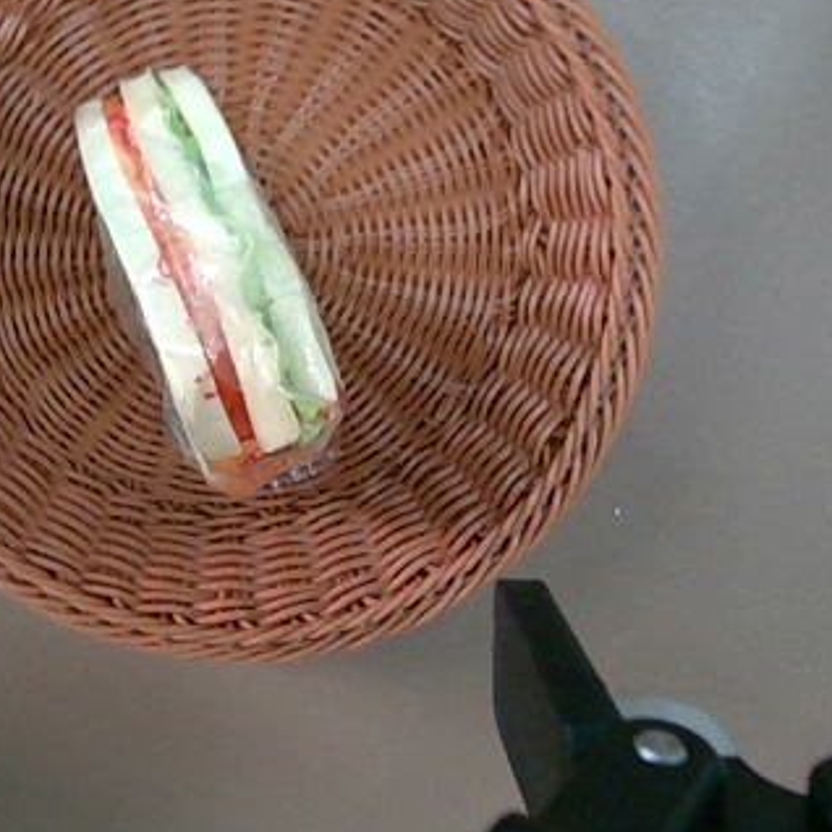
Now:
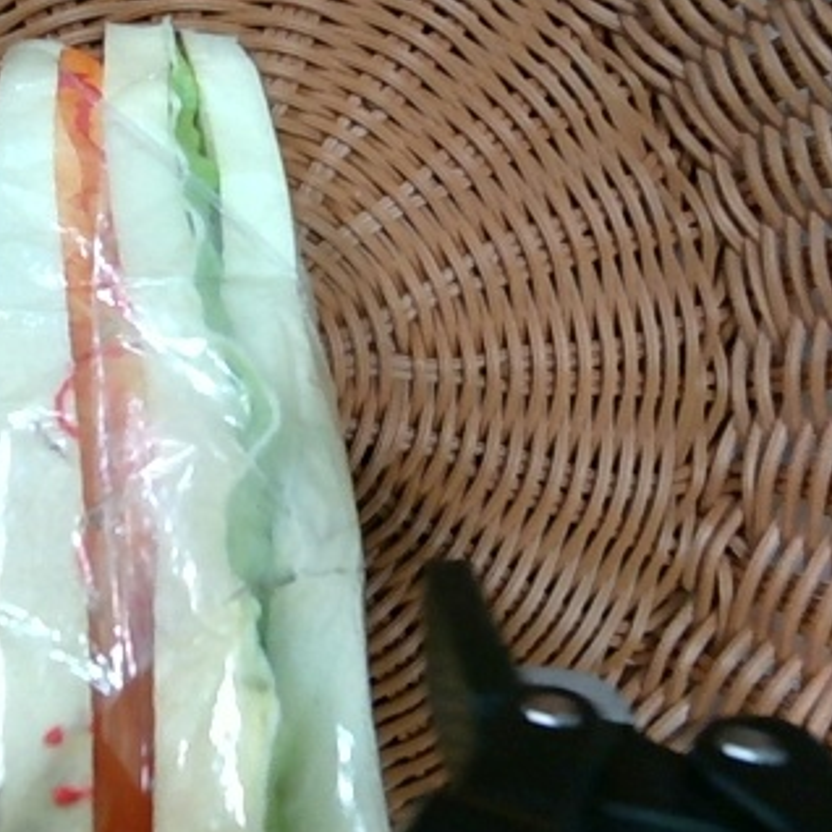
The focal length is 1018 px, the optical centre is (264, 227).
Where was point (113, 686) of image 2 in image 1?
[214, 357]
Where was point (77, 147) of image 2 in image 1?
[126, 153]
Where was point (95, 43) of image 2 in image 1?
[117, 92]
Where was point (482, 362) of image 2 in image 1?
[373, 187]
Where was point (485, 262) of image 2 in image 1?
[356, 135]
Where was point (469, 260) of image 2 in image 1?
[347, 136]
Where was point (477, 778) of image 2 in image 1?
on the gripper
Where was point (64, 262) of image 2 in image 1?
[140, 208]
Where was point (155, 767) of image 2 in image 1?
[239, 379]
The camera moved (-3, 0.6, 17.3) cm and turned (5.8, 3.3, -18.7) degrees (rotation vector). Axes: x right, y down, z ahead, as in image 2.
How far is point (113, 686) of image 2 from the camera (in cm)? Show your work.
In image 1: (214, 357)
Lens distortion: small
Without the rotation = (214, 357) rotated by (-5.8, -3.3, 18.7) degrees = (98, 429)
Parallax in y = 429 - 686 = -257 px
Pixels from centre = 429 - 227 = 202 px
Depth = (focal length · move down - pixels from centre · move ahead) / parallax = (1018 · 0.6 - 202 · 17.3) / (-257) = (610.8 - 3494.6) / (-257) = -2883.8 / (-257) = 11.2 cm
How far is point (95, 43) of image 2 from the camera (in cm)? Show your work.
In image 1: (117, 92)
Lens distortion: small
Without the rotation = (117, 92) rotated by (-5.8, -3.3, 18.7) degrees = (94, 144)
Parallax in y = 144 - 43 = 101 px
Pixels from centre = 144 - 227 = -83 px
Depth = (focal length · move down - pixels from centre · move ahead) / parallax = (1018 · 0.6 - (-83) · 17.3) / 101 = (610.8 - (-1435.9)) / 101 = 2046.7 / 101 = 20.3 cm
